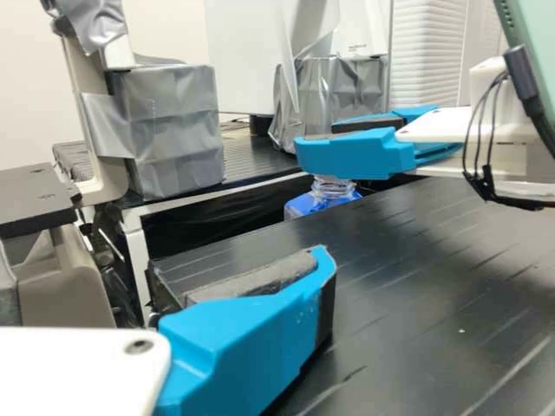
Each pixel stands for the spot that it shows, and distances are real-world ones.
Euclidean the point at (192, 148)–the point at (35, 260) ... 0.16 m
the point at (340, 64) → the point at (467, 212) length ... 0.22 m
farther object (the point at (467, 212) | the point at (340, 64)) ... the point at (340, 64)
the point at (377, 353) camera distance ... 0.15 m
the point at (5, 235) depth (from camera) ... 0.25 m
